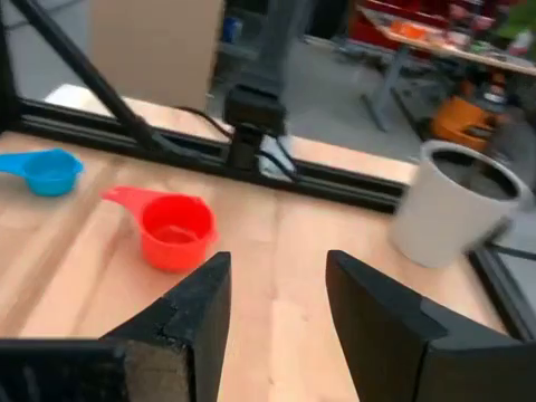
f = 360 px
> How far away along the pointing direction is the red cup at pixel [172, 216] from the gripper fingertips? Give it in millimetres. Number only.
313
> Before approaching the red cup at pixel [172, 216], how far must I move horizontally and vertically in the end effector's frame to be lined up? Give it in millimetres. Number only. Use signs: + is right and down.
(-97, 115)
